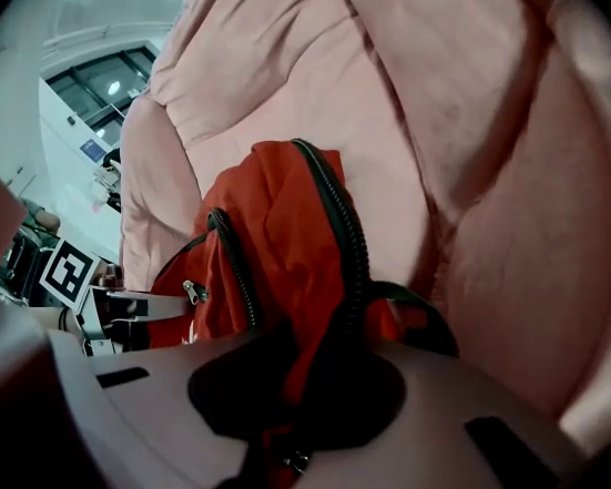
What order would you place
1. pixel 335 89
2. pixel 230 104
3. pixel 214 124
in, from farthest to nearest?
pixel 214 124 → pixel 230 104 → pixel 335 89

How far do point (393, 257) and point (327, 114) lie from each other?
14.5 cm

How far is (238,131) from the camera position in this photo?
0.678 feet

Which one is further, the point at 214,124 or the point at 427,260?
the point at 214,124

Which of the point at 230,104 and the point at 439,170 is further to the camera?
the point at 230,104

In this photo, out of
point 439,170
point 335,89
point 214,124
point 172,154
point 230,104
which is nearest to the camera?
point 439,170

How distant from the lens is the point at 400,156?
119 millimetres

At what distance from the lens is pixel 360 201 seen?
0.472 feet

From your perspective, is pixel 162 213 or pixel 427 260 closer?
pixel 427 260

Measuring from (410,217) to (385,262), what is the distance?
0.144 feet

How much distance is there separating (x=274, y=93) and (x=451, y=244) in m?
0.244

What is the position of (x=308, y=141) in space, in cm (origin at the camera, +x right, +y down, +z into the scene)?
(0.4, -10.4, 15.4)

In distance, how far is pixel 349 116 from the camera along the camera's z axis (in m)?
0.125

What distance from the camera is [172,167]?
0.818ft

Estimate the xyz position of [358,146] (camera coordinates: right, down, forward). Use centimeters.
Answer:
(4.7, -8.5, 13.1)

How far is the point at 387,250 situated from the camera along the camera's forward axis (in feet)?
0.459

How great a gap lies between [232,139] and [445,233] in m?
0.287

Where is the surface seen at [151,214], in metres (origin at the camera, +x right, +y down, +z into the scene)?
(-0.294, -0.057, 0.249)

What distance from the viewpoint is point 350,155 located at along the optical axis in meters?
0.137

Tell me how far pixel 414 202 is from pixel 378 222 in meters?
0.034

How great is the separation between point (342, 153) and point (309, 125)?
47 millimetres

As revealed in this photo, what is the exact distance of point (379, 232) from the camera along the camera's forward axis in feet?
0.462

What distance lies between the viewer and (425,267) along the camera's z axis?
127mm
